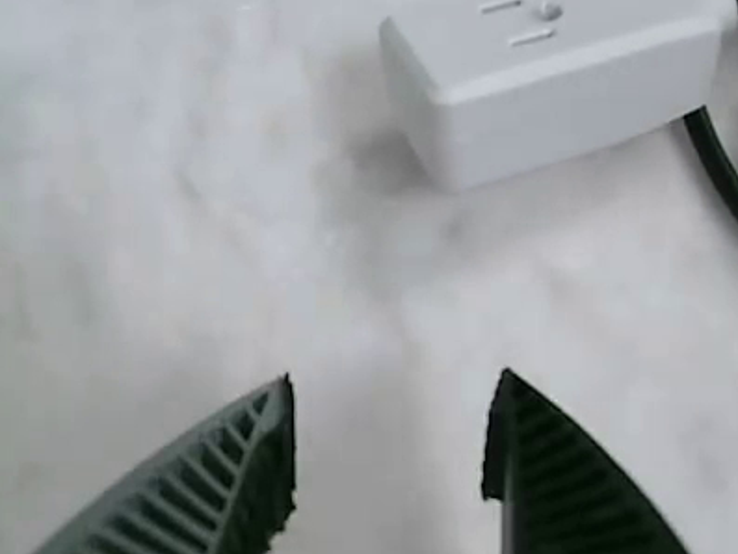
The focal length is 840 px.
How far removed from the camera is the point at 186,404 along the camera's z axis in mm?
144

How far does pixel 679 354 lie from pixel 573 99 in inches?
1.70

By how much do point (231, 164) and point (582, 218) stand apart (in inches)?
2.38

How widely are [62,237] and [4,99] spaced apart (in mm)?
31

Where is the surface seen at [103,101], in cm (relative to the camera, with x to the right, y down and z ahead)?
(-4.9, -3.3, 15.4)

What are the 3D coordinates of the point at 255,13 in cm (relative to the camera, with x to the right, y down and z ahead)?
(-2.1, -4.8, 15.1)

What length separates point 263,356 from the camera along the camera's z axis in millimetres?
142

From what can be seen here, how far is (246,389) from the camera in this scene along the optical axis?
5.60 inches

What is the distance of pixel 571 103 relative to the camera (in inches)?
4.72

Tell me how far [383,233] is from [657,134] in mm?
46

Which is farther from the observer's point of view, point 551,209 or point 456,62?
point 551,209

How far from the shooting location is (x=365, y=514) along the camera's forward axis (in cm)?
13.6

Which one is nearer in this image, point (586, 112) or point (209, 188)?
point (586, 112)

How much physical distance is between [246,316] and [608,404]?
60 mm

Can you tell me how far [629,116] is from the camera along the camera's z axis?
0.125m

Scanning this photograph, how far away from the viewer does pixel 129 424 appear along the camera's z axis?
0.145 metres

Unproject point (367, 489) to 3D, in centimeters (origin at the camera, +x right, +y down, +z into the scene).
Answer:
(0.0, 3.4, 13.7)

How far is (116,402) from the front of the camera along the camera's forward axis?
0.146 meters

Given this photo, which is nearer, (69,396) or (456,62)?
(456,62)

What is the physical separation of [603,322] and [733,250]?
0.073 feet

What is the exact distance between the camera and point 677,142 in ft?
0.447
